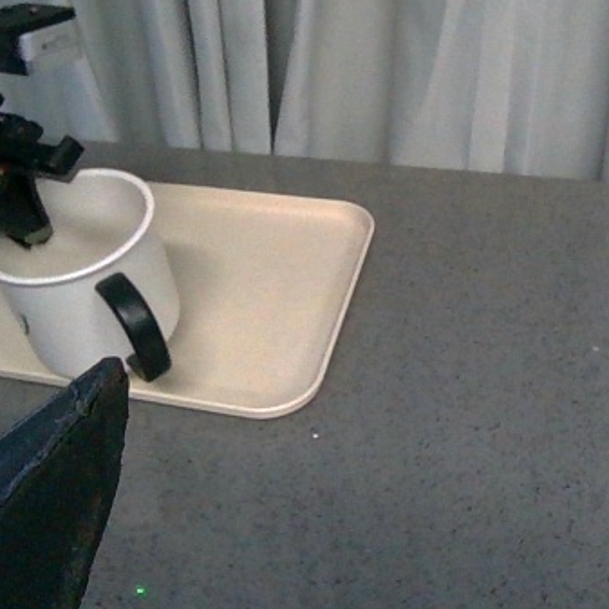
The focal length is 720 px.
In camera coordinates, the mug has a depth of 38 cm.
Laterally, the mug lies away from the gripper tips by 16 cm left.
